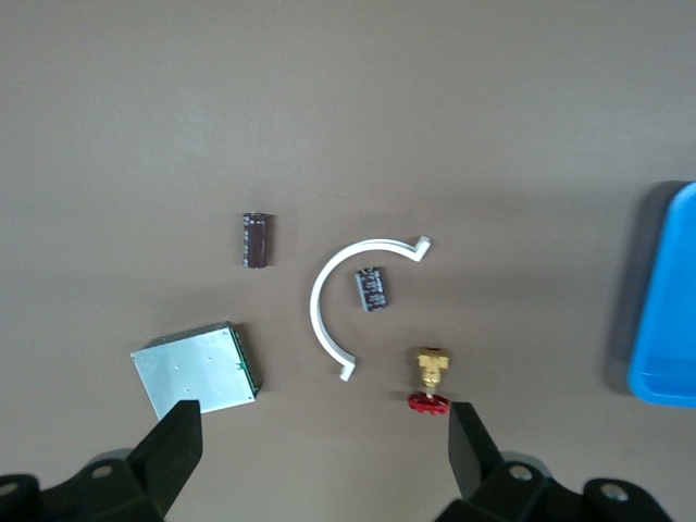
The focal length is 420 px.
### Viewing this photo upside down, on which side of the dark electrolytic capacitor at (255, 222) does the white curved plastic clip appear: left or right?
left

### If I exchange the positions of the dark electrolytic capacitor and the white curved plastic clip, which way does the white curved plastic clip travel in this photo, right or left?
left

